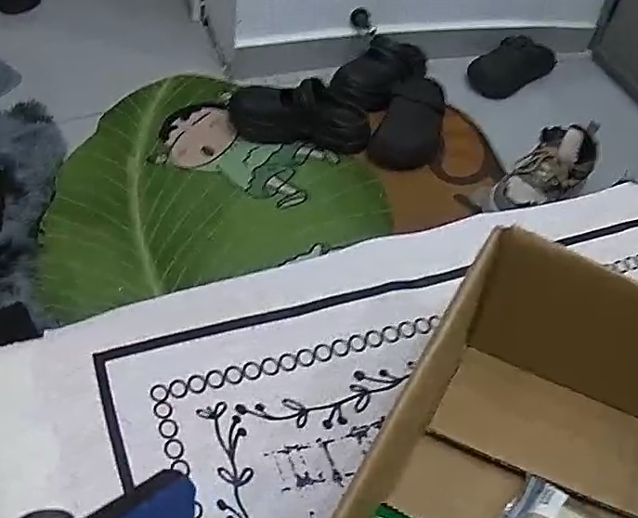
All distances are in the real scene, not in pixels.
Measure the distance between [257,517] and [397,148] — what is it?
0.911 meters

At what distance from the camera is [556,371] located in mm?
369

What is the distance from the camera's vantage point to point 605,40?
1517 mm

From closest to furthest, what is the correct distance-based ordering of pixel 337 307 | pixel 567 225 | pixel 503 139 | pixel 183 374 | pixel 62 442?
pixel 62 442 < pixel 183 374 < pixel 337 307 < pixel 567 225 < pixel 503 139

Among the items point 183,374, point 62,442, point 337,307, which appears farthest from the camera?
point 337,307

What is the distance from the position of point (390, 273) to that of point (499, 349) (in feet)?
0.268

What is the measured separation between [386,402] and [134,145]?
90.3 centimetres

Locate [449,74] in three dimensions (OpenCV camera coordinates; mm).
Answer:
(265, -392, 1407)

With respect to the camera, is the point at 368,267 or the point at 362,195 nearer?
the point at 368,267

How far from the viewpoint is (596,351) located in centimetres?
34.7

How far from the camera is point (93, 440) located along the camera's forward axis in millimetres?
330

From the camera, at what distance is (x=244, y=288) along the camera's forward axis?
0.401 meters

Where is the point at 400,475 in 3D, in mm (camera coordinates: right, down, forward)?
(39, 107, 329)

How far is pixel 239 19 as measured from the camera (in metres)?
1.251

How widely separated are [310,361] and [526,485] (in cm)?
13.2

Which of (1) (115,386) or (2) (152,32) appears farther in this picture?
(2) (152,32)

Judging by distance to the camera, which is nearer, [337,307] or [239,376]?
[239,376]

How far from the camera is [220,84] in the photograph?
4.222 ft

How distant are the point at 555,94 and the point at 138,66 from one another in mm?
878

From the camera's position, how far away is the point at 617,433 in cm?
35.0

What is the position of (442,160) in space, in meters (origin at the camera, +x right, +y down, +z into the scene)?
(0.214, -0.176, 1.197)

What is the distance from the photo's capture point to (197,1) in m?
1.421

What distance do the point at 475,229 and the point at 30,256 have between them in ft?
2.408
